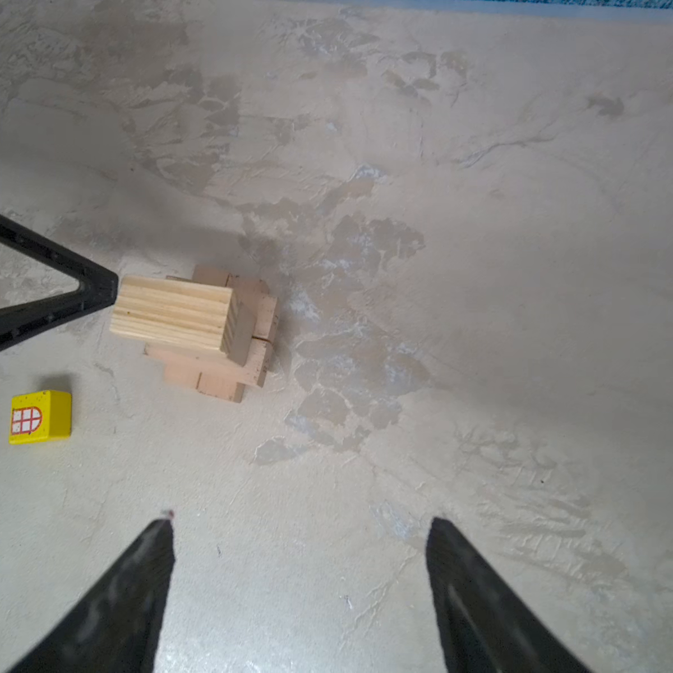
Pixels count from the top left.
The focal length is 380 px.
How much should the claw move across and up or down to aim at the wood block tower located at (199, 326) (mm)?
45 to the left, then 9 up
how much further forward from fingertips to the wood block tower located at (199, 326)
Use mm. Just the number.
100
